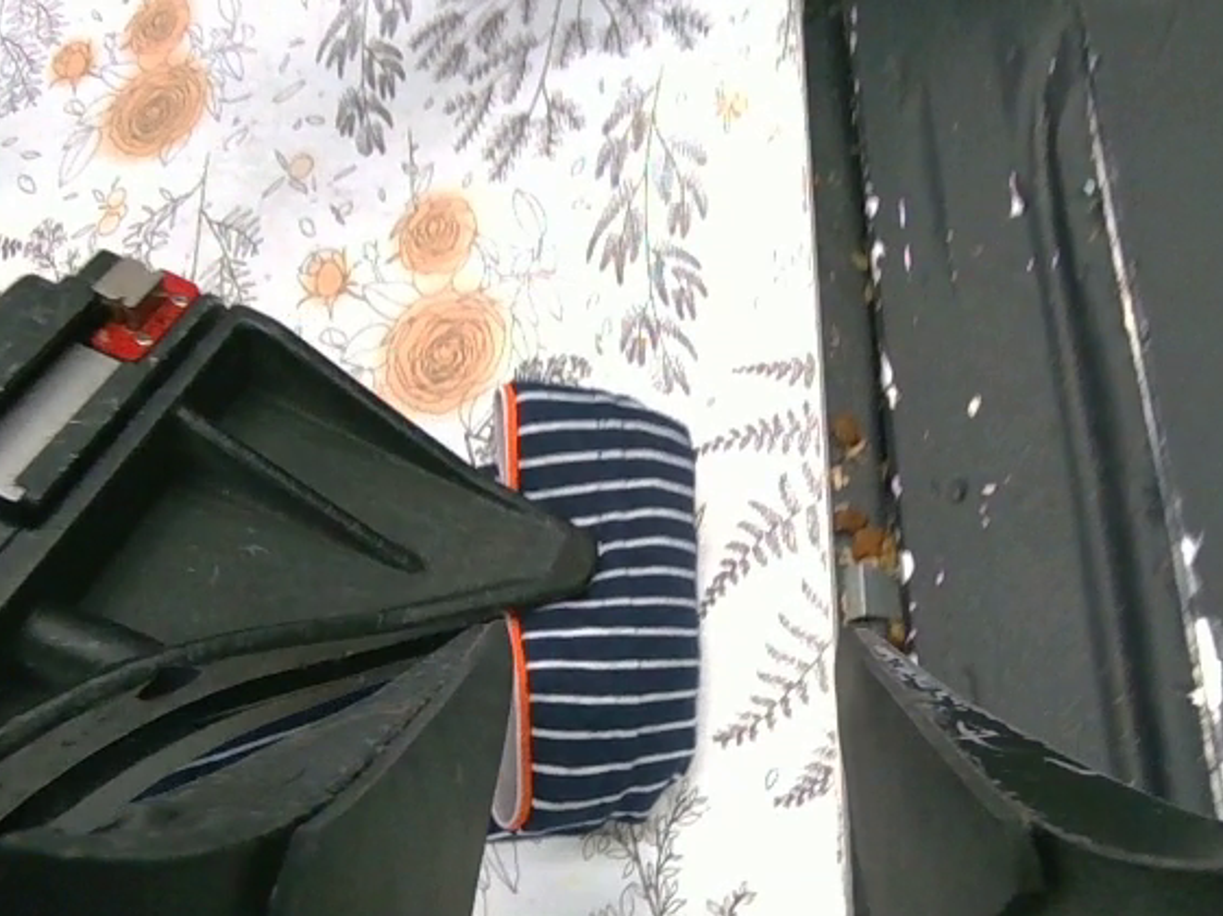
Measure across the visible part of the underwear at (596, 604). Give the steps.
Real size ≈ 9.4 cm
Edges: (592, 827), (600, 393)
Apparent size = √((600 − 592)² + (827 − 393)²) = 434 px
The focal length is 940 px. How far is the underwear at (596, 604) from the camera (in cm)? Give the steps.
Distance from the camera = focal length × real size / apparent size = 940 × 9.4 / 434 = 20.4 cm
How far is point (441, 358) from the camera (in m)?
0.274
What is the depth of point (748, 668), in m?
0.224
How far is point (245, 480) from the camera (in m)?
0.159
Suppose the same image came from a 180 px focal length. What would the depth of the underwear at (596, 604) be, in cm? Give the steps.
Distance from the camera = focal length × real size / apparent size = 180 × 9.4 / 434 = 3.9 cm
